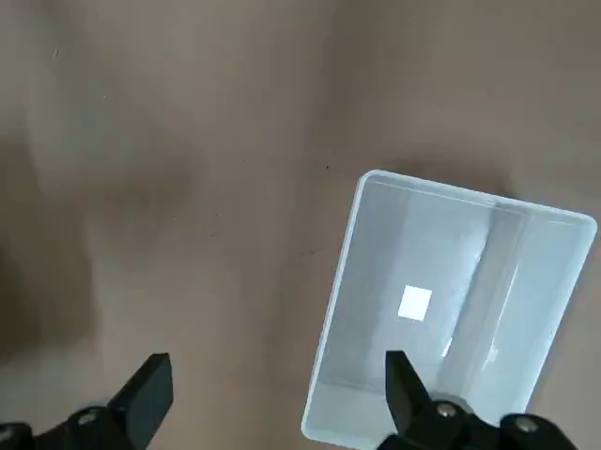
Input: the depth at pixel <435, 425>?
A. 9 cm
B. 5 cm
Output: A. 9 cm
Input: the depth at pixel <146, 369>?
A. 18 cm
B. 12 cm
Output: B. 12 cm
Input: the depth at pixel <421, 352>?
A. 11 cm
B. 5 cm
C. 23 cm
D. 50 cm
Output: D. 50 cm
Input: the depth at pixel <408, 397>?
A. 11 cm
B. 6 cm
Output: A. 11 cm
